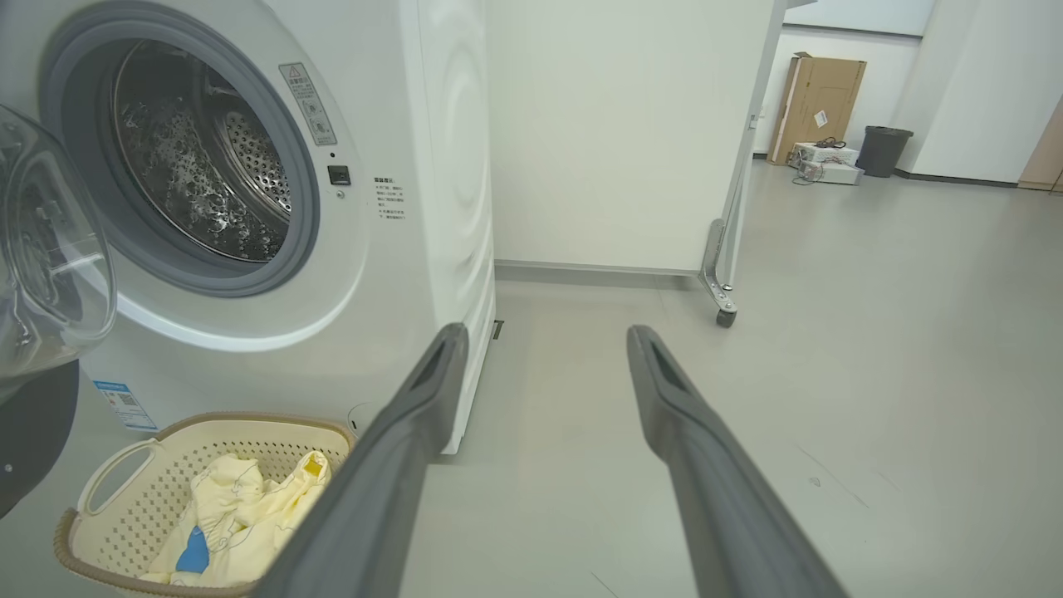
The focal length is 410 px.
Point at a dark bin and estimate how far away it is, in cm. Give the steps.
Location: (882, 149)
Edges: (877, 176), (890, 127)
Apparent span = sqrt((890 - 877)^2 + (176 - 127)^2) = 51 px
Actual span ≈ 28.3 cm
Distance from the camera = focal length * actual span / apparent span = 410 * 28.3 / 51 = 227.5 cm
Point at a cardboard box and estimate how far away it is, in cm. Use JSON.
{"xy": [817, 100], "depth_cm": 253.8}
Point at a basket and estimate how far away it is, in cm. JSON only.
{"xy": [116, 465], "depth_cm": 47.7}
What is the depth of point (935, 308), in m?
1.17
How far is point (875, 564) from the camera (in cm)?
55.4
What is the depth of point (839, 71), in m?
2.45
